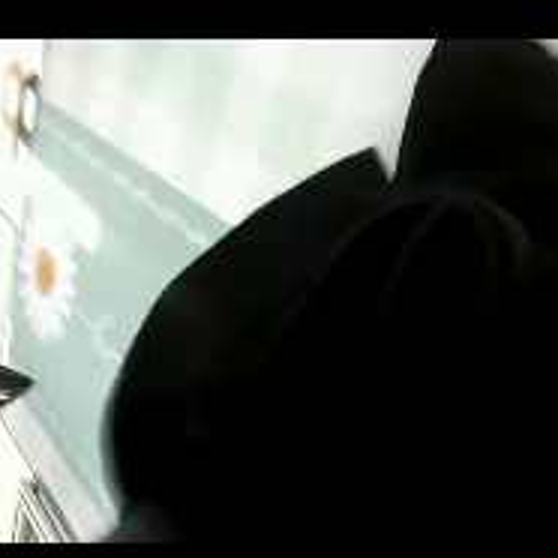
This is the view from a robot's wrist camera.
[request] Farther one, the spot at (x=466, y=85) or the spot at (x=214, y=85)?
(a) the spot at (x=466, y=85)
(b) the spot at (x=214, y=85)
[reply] b
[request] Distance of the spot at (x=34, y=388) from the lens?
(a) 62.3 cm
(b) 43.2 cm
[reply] a
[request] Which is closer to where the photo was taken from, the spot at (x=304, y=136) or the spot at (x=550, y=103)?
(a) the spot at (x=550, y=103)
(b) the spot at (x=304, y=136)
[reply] a
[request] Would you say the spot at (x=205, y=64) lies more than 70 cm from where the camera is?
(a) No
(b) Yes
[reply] a
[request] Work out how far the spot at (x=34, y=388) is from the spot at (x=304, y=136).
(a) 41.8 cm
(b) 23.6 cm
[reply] a
